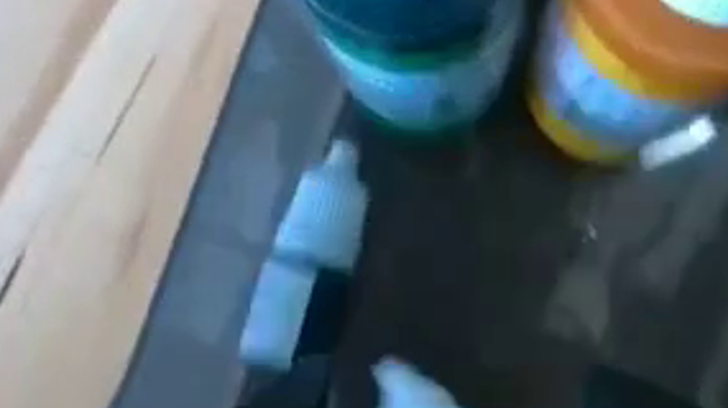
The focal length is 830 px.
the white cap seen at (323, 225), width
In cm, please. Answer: About 1.5 cm, judging by the image.
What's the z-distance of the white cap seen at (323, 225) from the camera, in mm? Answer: 163 mm.
